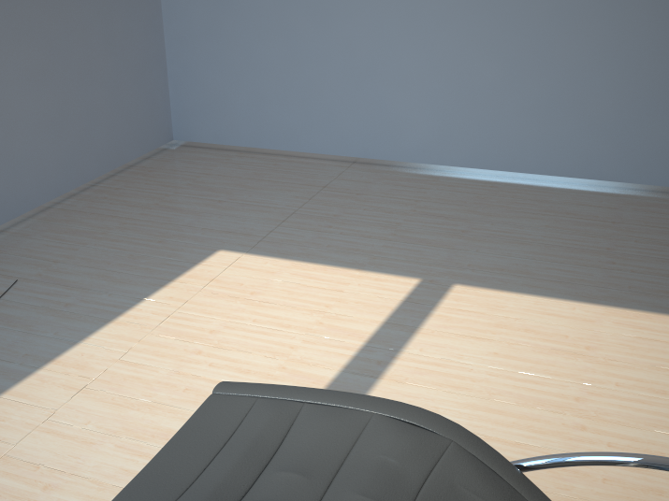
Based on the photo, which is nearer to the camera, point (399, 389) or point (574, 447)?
point (574, 447)

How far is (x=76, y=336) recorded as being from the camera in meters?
3.87

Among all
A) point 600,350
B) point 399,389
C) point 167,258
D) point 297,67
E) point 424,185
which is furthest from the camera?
point 297,67

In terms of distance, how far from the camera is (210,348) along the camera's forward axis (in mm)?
3763

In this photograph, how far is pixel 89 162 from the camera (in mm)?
5893

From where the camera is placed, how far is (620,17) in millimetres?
5404

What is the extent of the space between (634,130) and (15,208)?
4.09 metres

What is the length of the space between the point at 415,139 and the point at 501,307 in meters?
2.34

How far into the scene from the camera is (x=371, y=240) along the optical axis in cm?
495

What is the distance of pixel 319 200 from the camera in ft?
18.4

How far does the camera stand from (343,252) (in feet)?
15.7

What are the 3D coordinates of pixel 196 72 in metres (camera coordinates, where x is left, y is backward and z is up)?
(1.11, -6.63, 1.42)

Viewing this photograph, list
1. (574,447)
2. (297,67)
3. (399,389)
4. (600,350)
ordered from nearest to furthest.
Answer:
(574,447), (399,389), (600,350), (297,67)

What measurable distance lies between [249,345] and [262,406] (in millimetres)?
1716

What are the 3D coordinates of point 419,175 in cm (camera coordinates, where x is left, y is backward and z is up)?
(-62, -611, 55)

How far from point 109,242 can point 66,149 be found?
1057 mm

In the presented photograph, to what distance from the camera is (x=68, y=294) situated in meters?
4.29

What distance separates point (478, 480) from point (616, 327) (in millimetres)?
2240

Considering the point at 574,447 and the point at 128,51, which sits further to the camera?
the point at 128,51

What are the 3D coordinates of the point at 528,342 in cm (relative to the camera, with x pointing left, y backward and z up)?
(-88, -380, -42)

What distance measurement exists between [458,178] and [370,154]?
2.39 feet

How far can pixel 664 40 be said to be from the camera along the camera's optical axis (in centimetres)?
536

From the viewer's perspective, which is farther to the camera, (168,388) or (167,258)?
(167,258)
